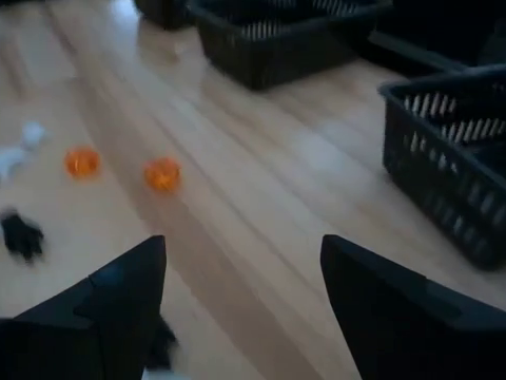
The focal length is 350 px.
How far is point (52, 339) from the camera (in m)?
0.045
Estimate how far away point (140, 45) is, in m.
0.390
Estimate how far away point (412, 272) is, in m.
0.078
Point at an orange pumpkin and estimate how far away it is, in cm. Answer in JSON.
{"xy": [161, 170], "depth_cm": 21.5}
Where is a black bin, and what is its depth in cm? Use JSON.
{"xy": [483, 148], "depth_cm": 23.2}
